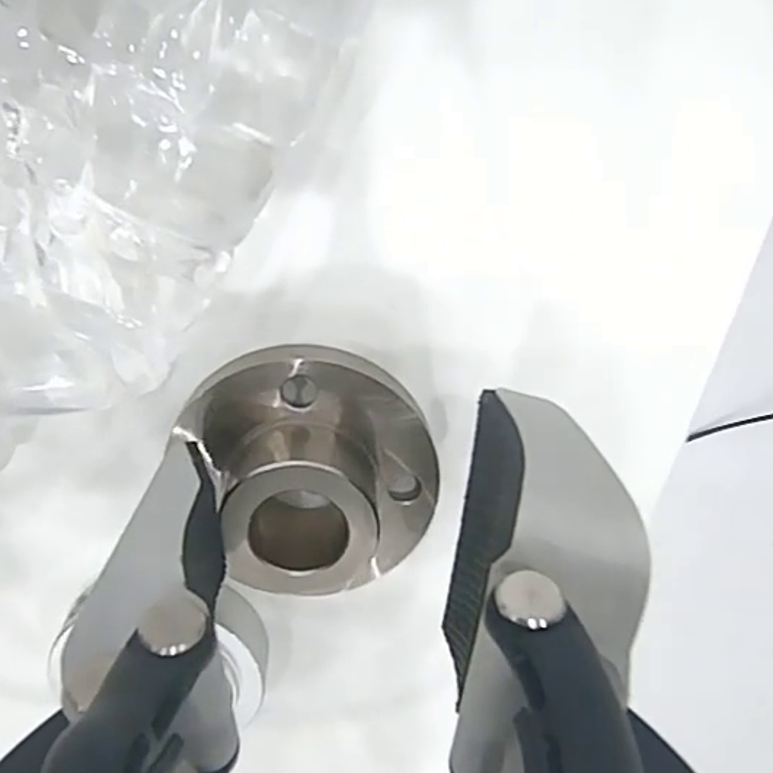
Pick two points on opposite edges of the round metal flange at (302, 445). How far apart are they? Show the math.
Physical size ≈ 4.6 cm
Edges: (258, 351), (367, 581)
Size in the image = √((367 - 258)² + (581 - 351)²) = 255 px
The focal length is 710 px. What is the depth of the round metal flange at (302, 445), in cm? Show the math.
Depth = focal length × physical size / size in the image = 710 × 4.6 / 255 = 12.8 cm
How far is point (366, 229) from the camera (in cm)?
12.3
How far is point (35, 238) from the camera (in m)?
0.091
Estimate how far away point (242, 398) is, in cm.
12.4
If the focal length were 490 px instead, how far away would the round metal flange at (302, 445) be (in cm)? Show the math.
Depth = focal length × physical size / size in the image = 490 × 4.6 / 255 = 8.8 cm
